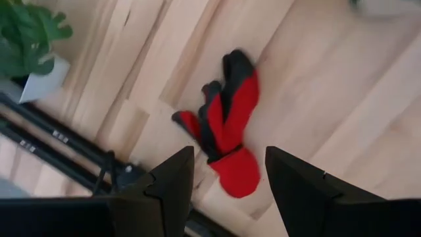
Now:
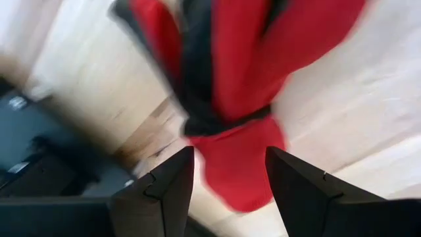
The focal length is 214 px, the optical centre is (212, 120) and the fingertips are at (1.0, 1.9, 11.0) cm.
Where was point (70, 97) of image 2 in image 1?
[150, 163]
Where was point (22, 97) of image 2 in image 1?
[130, 165]
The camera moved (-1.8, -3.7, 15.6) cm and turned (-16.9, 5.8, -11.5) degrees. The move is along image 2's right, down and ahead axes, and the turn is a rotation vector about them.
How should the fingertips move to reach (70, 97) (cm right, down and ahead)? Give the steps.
Match in image 1: (150, 163)
Lens distortion: small
Corrected for the turn = (150, 163) rotated by (16.9, -5.8, 11.5) degrees = (125, 84)
Parallax in x = 125 − 70 = 55 px
Pixels from centre = 125 − 212 = -87 px
Depth = (focal length × move right − pixels from centre × move ahead) / parallax = (214 × (-1.8) − (-87) × 15.6) / 55 = (-385.2 − (-1357.2)) / 55 = 972 / 55 = 17.7 cm
Right of the camera ≈ -11.9 cm
Down from the camera ≈ -1.9 cm
Offset = (right, down, depth) − fingertips = (-11.9, -1.9, 17.7) − (1.0, 1.9, 11.0) = (-12.9, -3.8, 6.7) cm
Between the fingers? no
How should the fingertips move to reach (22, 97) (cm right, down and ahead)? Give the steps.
Match in image 1: (130, 165)
Lens distortion: small
Corrected for the turn = (130, 165) rotated by (16.9, -5.8, 11.5) degrees = (103, 82)
Parallax in x = 103 − 22 = 81 px
Pixels from centre = 103 − 212 = -109 px
Depth = (focal length × move right − pixels from centre × move ahead) / parallax = (214 × (-1.8) − (-109) × 15.6) / 81 = (-385.2 − (-1700.4)) / 81 = 1315.2 / 81 = 16.2 cm
Right of the camera ≈ -14.6 cm
Down from the camera ≈ -1.7 cm
Offset = (right, down, depth) − fingertips = (-14.6, -1.7, 16.2) − (1.0, 1.9, 11.0) = (-15.6, -3.6, 5.2) cm
Between the fingers? no
